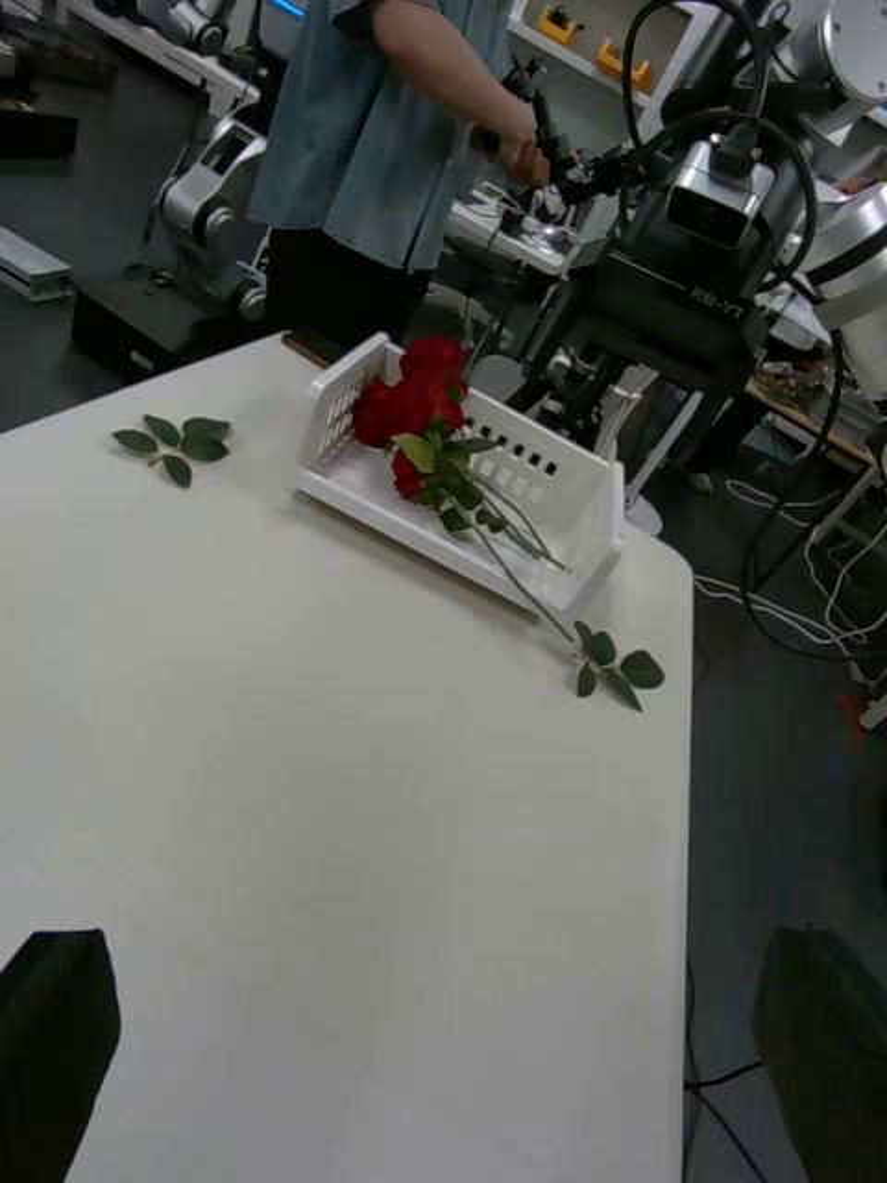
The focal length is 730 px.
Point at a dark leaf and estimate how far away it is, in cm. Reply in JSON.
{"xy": [642, 671], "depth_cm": 81.2}
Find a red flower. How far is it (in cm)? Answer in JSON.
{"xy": [407, 477], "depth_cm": 84.6}
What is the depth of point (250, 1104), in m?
0.365
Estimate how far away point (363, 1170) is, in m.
0.364
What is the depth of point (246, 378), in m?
0.950
